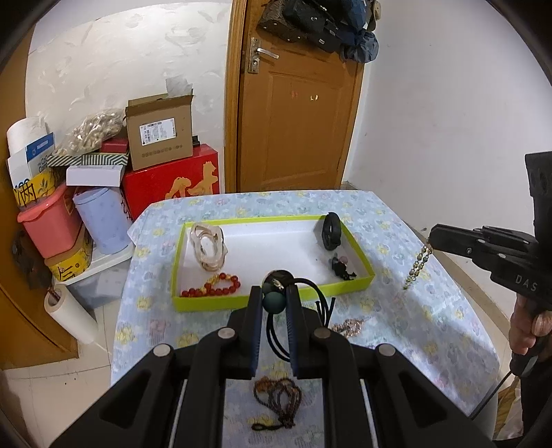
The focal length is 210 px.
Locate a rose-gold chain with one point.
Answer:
[348, 326]

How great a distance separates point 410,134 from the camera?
100.0 cm

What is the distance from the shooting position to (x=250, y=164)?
104.3cm

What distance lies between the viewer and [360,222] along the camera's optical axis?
1.432ft

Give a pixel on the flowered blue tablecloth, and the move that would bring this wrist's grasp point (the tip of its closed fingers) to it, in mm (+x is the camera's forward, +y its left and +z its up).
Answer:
[414, 327], offset (111, -210, -101)

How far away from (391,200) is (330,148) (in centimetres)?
55.5

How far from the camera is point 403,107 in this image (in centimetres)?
95.3

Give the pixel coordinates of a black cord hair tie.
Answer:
[274, 303]

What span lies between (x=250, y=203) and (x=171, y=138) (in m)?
0.47

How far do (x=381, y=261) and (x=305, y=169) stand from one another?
104.4cm

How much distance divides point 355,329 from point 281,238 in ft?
0.64

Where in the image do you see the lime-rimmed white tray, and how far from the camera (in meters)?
[207,305], 0.243 meters

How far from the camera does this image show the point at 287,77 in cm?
82.0

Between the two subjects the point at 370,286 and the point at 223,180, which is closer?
the point at 370,286

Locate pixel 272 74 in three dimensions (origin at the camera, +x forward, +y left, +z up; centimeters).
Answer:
(77.6, 0.1, 75.5)

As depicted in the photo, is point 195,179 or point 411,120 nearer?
point 195,179

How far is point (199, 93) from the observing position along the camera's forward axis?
0.71 m

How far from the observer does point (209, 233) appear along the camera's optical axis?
0.31m

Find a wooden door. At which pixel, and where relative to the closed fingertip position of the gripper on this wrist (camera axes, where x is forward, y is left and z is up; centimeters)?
(297, 121), offset (89.6, -13.2, 66.3)

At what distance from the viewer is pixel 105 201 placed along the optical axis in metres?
0.53

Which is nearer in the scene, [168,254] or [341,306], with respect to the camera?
[341,306]

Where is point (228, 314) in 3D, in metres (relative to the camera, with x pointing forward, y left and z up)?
(0.251, 0.056, -0.099)

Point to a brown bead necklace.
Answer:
[276, 396]
